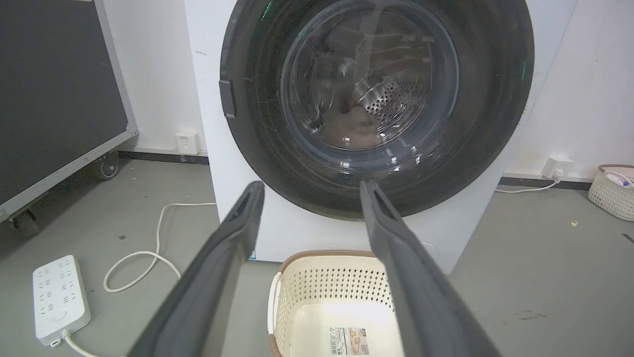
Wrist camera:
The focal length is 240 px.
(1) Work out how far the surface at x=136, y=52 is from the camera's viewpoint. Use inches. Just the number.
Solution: 36.9
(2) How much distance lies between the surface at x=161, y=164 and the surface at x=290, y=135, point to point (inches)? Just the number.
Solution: 37.7
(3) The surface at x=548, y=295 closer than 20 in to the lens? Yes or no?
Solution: No
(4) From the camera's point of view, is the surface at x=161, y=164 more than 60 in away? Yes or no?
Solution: No
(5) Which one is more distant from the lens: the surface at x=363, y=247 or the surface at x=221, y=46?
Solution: surface at x=363, y=247
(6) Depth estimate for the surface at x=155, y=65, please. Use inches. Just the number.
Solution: 37.6
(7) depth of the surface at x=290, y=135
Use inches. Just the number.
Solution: 18.8
